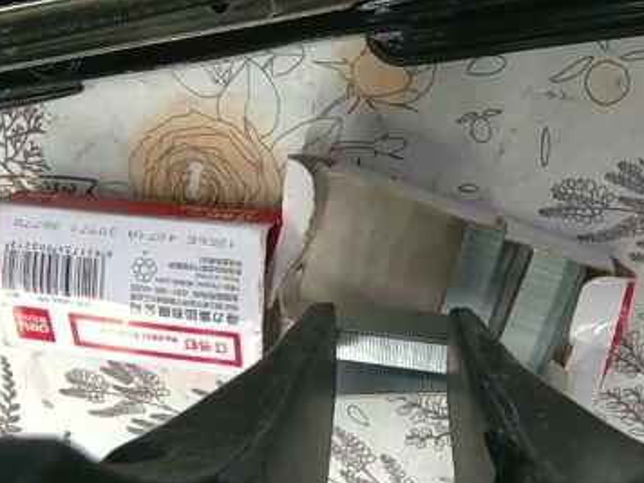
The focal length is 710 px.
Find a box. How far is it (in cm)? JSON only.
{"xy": [113, 279], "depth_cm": 16.4}
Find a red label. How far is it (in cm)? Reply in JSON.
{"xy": [33, 321], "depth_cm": 17.1}
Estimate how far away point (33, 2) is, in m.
0.140
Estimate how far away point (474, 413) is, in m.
0.093
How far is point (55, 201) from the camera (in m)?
0.168
